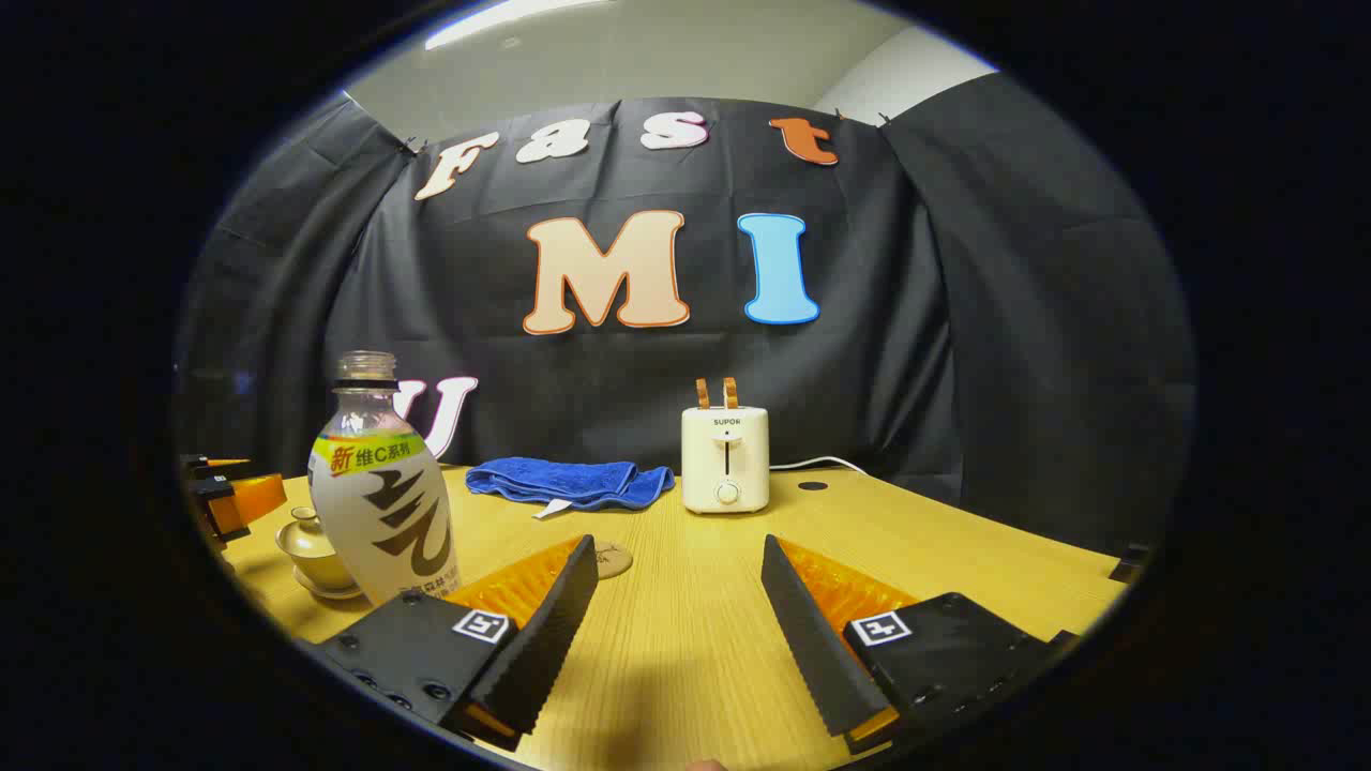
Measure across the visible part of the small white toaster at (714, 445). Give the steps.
True size ≈ 13.9 cm
Endpoints: (681, 445), (768, 445)
Size in pixels = 768 - 681 = 87 px
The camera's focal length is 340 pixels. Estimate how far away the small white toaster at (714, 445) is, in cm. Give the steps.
Distance from the camera = focal length * true size / size in pixels = 340 * 13.9 / 87 = 54.3 cm
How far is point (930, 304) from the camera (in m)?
0.747
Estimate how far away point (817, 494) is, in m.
0.603
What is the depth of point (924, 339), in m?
0.768
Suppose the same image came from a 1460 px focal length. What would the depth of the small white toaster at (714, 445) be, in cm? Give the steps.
Distance from the camera = focal length * true size / size in pixels = 1460 * 13.9 / 87 = 233.3 cm
